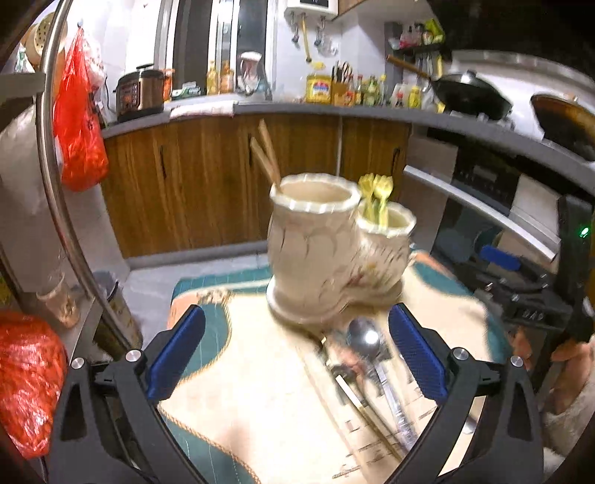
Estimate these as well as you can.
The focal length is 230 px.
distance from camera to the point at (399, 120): 60.0 centimetres.
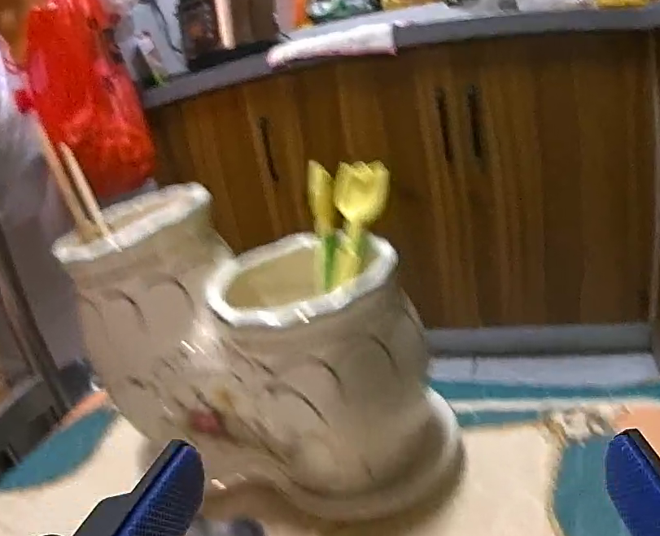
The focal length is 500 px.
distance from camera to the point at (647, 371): 95.2 centimetres.
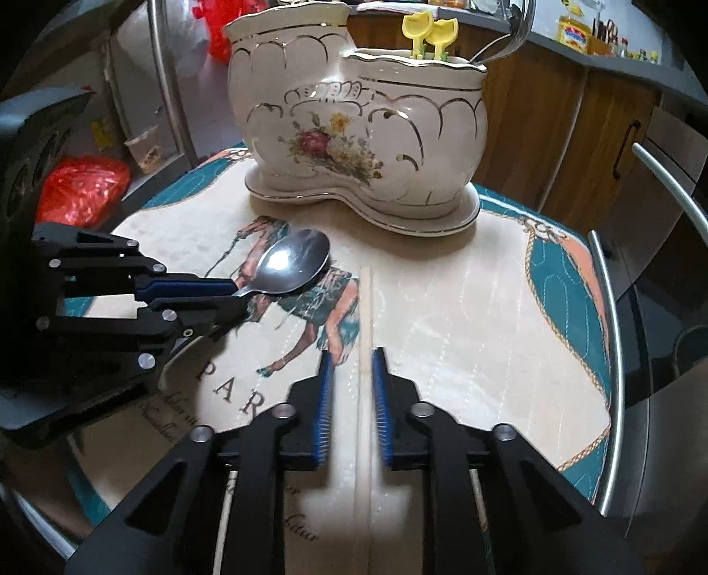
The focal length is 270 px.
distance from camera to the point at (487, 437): 6.7 centimetres.
